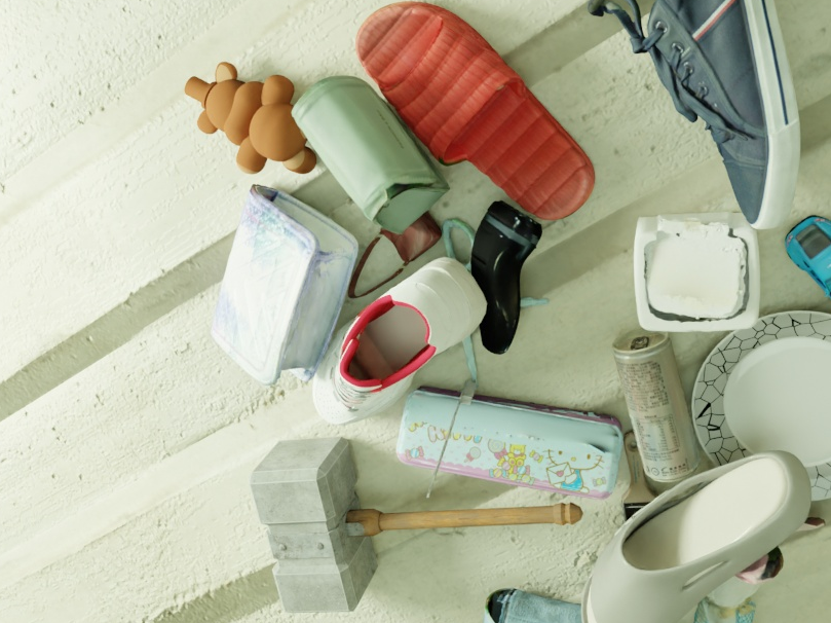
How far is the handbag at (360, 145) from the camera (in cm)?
80.2
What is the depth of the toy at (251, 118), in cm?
85.6
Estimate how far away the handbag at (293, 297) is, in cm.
88.8
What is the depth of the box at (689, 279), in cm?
80.3
